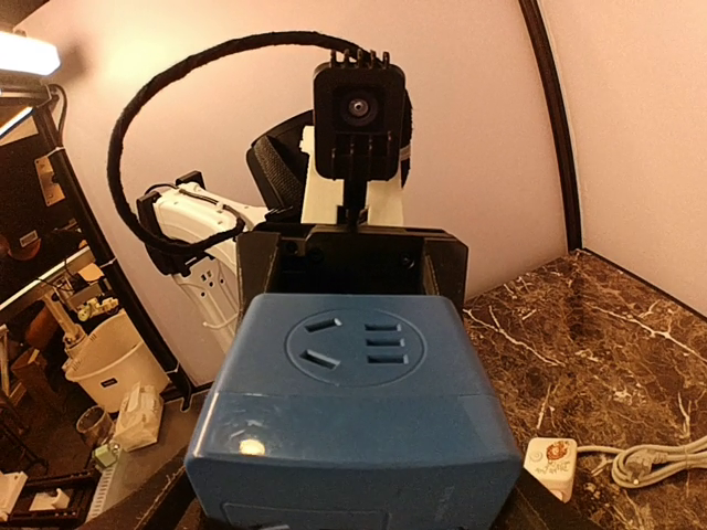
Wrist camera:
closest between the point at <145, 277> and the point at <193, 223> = the point at <193, 223>
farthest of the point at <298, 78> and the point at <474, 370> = the point at <298, 78>
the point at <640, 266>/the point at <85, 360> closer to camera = the point at <640, 266>
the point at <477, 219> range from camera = 31 in
